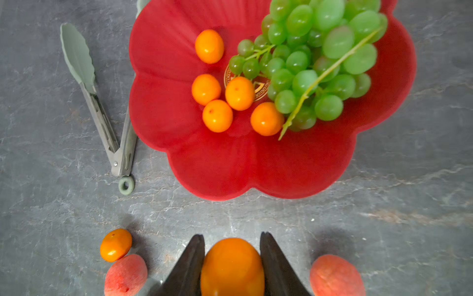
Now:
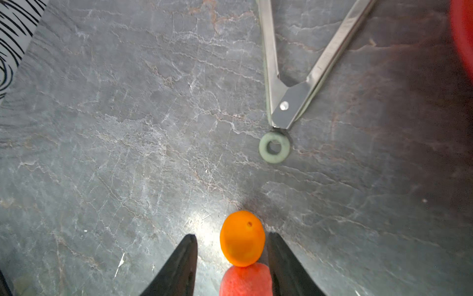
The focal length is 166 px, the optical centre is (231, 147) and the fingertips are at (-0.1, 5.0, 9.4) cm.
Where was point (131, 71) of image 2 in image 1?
[40, 171]
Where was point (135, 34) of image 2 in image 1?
[36, 145]
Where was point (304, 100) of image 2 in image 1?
[122, 156]
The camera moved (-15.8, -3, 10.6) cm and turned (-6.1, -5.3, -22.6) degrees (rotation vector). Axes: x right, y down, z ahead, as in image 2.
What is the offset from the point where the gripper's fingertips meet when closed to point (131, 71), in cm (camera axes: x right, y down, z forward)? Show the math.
Match in image 1: (40, 171)
Lens distortion: small
Without the rotation = (40, 171) rotated by (6.1, 5.3, 22.6) degrees = (78, 86)
Shift in x = 78 − 131 = -53 px
Pixels from centre = 78 − 231 = -153 px
Depth = (focal length × move right − pixels from centre × move ahead) ÷ shift = (166 × (-15.8) − (-153) × 10.6) ÷ (-53) = (-2622.8 − (-1621.8)) ÷ (-53) = -1001 ÷ (-53) = 18.9 cm
Right of the camera ≈ -11.3 cm
Down from the camera ≈ -8.0 cm
From the fingertips = (right, down, depth) − fingertips = (-11.3, -8.0, 18.9) − (-0.1, 5.0, 9.4) = (-11.2, -13.0, 9.5) cm
Between the fingers? no
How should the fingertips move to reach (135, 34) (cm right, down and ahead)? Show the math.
Match in image 1: (36, 145)
Lens distortion: small
Without the rotation = (36, 145) rotated by (6.1, 5.3, 22.6) degrees = (81, 61)
Shift in x = 81 − 135 = -54 px
Pixels from centre = 81 − 231 = -150 px
Depth = (focal length × move right − pixels from centre × move ahead) ÷ shift = (166 × (-15.8) − (-150) × 10.6) ÷ (-54) = (-2622.8 − (-1590)) ÷ (-54) = -1032.8 ÷ (-54) = 19.1 cm
Right of the camera ≈ -11.1 cm
Down from the camera ≈ -12.2 cm
From the fingertips = (right, down, depth) − fingertips = (-11.1, -12.2, 19.1) − (-0.1, 5.0, 9.4) = (-11.0, -17.2, 9.7) cm
Between the fingers? no
